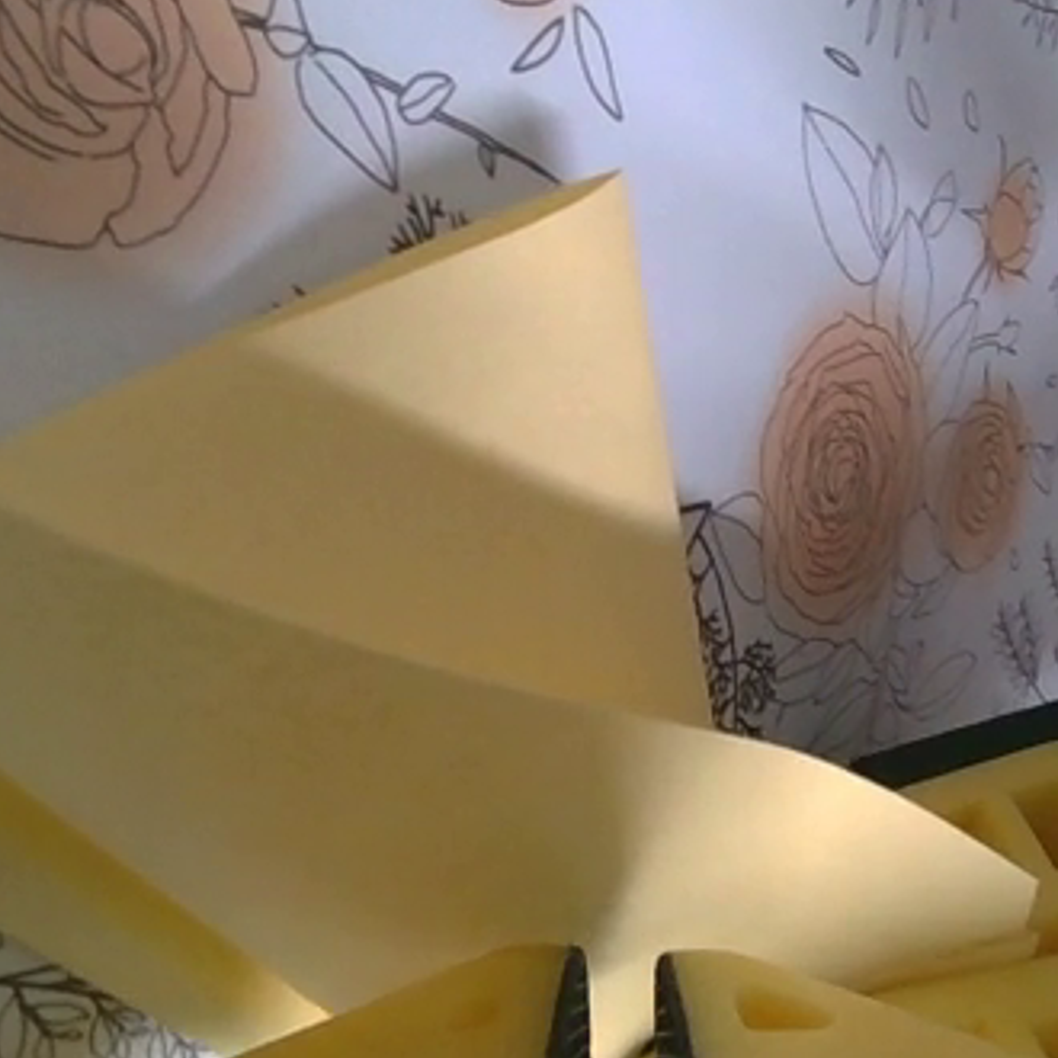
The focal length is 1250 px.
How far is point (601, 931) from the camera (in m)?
0.100
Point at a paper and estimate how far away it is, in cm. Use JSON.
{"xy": [302, 562], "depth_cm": 9.5}
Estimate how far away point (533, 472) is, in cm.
11.0
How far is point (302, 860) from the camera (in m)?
0.088
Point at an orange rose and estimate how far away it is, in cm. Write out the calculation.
Location: (841, 440)
Edges: (822, 624), (858, 318)
Apparent size = sqrt((858 - 822)**2 + (624 - 318)**2) = 308 px
Physical size ~ 3.9 cm
Depth = focal length * physical size / apparent size = 1250 * 3.9 / 308 = 15.8 cm
